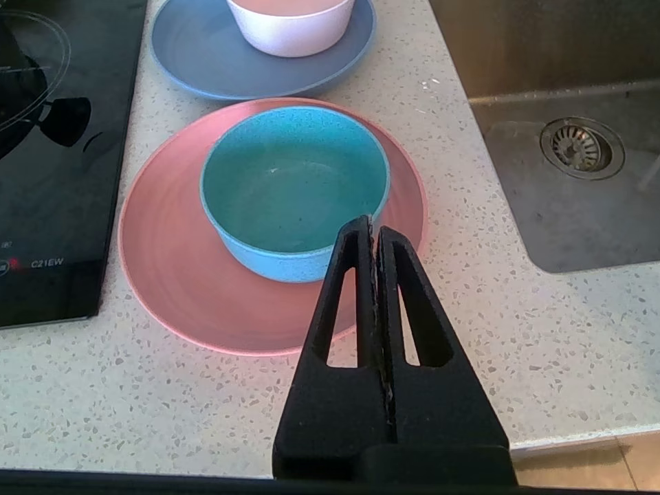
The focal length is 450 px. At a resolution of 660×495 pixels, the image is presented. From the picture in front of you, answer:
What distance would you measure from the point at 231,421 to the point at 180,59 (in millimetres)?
292

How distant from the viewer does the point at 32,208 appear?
0.321 m

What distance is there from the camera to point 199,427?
251mm

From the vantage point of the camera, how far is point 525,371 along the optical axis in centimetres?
26.0

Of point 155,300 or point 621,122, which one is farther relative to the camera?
point 621,122

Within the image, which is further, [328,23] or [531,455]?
[328,23]

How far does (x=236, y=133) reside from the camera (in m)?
0.285

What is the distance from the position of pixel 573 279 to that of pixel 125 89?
379mm

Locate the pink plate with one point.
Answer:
(174, 275)

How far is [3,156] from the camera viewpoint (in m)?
0.347

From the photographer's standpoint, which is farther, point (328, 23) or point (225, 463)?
point (328, 23)

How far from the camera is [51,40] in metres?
0.414

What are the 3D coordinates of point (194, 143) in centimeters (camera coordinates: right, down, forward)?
(-9.9, -7.6, 32.5)

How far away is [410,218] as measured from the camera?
0.286 m

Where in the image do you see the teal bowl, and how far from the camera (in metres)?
(295, 189), 0.307 metres

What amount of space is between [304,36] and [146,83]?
144 mm

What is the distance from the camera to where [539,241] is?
0.312m

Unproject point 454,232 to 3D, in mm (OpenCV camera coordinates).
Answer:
(85, -11, 306)

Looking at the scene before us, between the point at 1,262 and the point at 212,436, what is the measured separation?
0.632ft
